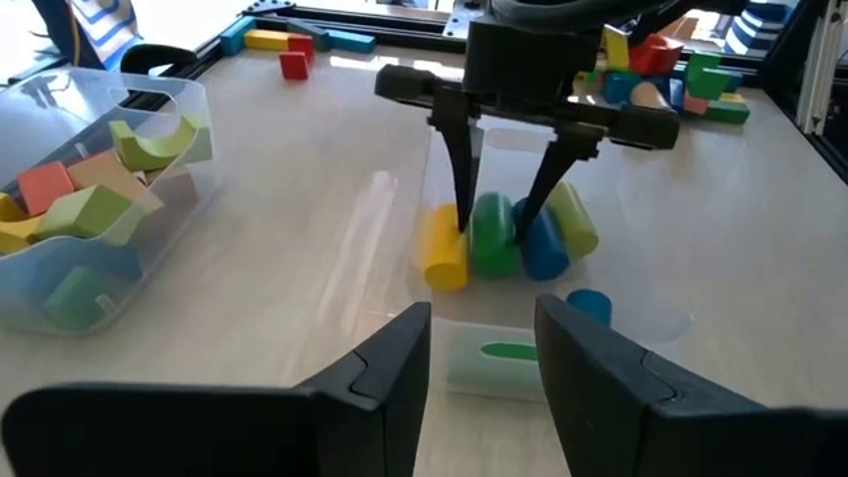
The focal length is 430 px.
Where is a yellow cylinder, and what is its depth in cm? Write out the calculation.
Pixel: (441, 255)
Endpoints: (419, 249), (466, 246)
Size in the image = √((466 − 419)² + (249 − 246)²) = 47 px
Actual size ≈ 3.3 cm
Distance = focal length × actual size ÷ size in the image = 430 × 3.3 ÷ 47 = 30.2 cm
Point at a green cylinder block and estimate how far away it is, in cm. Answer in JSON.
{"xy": [493, 245], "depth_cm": 29.1}
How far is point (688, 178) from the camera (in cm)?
41.4
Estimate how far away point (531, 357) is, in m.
0.207
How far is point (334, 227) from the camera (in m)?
0.343
